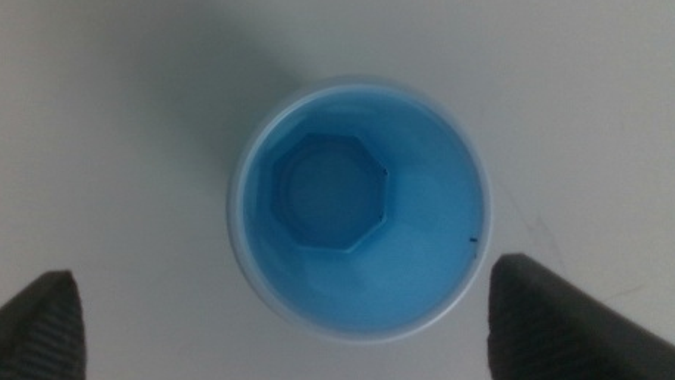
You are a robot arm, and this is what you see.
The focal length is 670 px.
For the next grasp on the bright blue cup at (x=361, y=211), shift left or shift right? right
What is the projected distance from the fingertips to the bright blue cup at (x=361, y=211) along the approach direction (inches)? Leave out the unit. 5.2
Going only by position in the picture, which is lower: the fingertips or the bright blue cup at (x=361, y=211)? the fingertips
